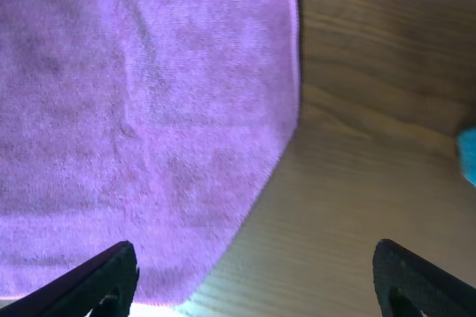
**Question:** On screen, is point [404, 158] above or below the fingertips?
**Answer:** above

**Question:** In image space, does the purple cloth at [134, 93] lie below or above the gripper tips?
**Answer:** above

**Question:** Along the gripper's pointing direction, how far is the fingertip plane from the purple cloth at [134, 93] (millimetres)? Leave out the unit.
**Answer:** 163

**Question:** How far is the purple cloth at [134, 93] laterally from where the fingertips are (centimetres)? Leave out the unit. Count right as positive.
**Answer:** -9.7

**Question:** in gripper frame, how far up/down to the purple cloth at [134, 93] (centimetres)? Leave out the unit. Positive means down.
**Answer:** -2.2

